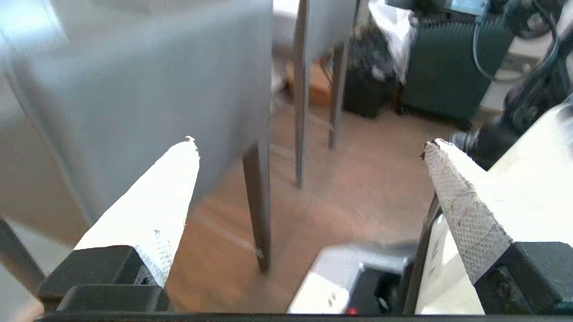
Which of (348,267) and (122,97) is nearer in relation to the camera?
(122,97)

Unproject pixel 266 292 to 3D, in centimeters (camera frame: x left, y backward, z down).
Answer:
(6.5, -89.3, 39.2)

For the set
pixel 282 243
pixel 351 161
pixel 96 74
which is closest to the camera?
pixel 96 74

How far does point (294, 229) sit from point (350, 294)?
482mm

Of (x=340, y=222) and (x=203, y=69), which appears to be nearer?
(x=203, y=69)

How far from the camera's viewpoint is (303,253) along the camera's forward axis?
39.78 inches

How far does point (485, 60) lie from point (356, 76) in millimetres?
608

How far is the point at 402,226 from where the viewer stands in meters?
1.131

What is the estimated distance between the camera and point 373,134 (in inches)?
64.54

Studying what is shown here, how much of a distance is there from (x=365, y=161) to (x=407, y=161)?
0.707 feet

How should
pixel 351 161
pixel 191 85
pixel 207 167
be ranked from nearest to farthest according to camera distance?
pixel 191 85, pixel 207 167, pixel 351 161

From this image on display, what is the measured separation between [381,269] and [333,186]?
24.43 inches

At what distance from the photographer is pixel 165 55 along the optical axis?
26.6cm

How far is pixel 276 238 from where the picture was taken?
3.465 feet

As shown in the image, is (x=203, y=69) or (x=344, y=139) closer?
(x=203, y=69)

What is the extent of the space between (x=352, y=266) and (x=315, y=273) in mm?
91

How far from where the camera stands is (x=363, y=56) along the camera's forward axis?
1650mm

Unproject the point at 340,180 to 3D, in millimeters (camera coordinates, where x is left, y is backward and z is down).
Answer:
(-241, -1312, 70)

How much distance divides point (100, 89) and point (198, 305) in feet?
2.600

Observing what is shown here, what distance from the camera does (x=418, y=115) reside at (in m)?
1.862

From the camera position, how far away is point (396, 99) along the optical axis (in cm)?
167.4

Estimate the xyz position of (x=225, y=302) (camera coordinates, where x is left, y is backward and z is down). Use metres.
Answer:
(0.182, -0.859, 0.406)

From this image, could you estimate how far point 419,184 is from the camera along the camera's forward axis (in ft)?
4.384
